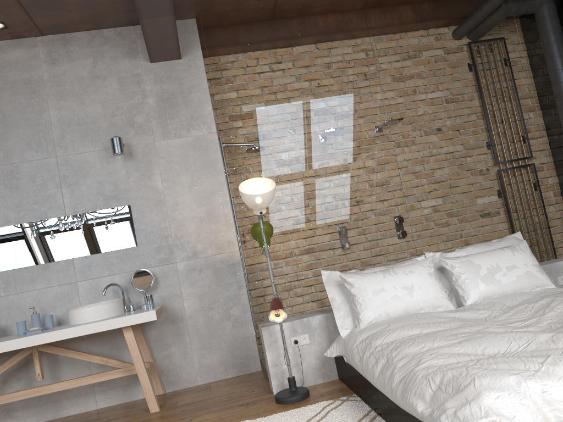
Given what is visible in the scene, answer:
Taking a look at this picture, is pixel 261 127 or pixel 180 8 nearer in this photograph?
pixel 261 127

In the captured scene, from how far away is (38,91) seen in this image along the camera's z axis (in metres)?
4.39

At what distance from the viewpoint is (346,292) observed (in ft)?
11.7

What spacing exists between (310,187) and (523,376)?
7.90ft

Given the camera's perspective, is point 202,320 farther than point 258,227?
Yes

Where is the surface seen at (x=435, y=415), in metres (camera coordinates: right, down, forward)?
(0.60, 0.79, 1.89)

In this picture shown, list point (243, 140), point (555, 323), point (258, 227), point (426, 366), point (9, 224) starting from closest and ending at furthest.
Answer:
point (426, 366) → point (555, 323) → point (258, 227) → point (243, 140) → point (9, 224)

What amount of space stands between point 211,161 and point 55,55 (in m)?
1.70

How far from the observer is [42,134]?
14.3 ft

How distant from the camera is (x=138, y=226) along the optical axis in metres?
4.39

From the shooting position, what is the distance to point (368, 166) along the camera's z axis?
4.10m

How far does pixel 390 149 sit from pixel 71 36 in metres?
3.07

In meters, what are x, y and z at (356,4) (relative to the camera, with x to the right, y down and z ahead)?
(0.65, -1.80, 4.24)

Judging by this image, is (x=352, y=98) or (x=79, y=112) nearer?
(x=352, y=98)

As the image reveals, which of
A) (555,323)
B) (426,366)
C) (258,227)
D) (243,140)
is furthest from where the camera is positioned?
(243,140)

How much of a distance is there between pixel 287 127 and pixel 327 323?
63.5 inches

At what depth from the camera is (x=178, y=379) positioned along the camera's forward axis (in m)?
4.30

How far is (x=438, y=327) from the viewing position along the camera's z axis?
116 inches

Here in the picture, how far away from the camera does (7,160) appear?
4.29 metres

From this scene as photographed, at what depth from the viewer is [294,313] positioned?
3.88m

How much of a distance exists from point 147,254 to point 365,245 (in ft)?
6.35

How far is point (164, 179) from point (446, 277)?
2.57m

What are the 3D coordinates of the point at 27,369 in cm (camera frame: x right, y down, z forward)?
(-216, 135, 414)
